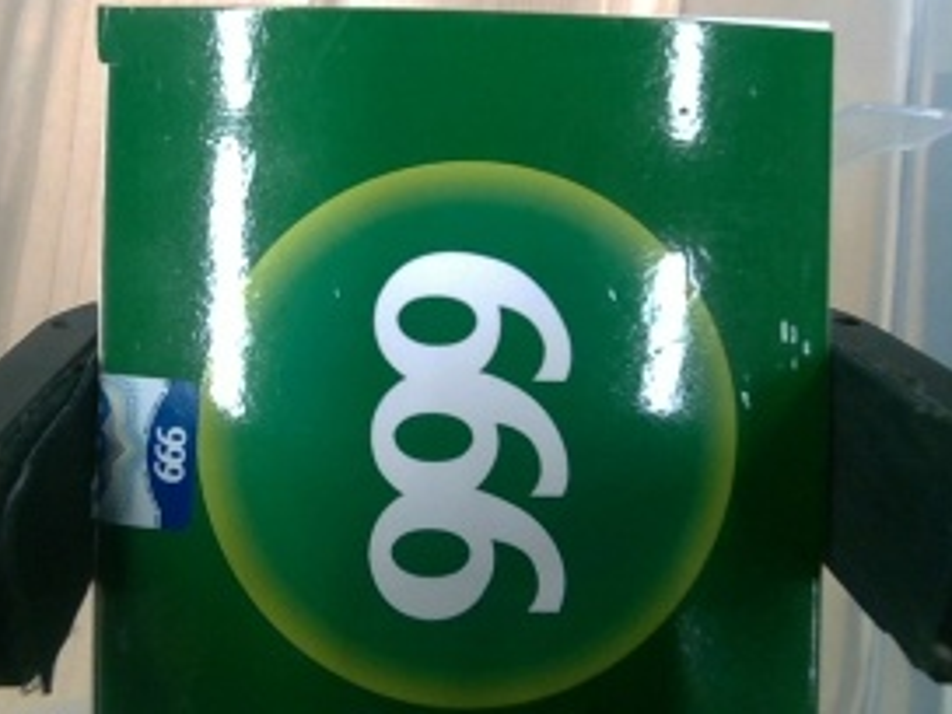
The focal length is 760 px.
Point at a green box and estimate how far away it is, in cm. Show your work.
Position in the image: (463, 383)
Edge pixels: (101, 360), (822, 370)
Apparent size = √((822 - 101)² + (370 - 360)²) = 721 px
Actual size ≈ 7.3 cm
Distance from the camera = focal length · actual size / apparent size = 760 · 7.3 / 721 = 7.7 cm
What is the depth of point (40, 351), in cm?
8.1
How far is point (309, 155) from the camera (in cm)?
7.5
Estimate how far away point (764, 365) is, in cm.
7.6
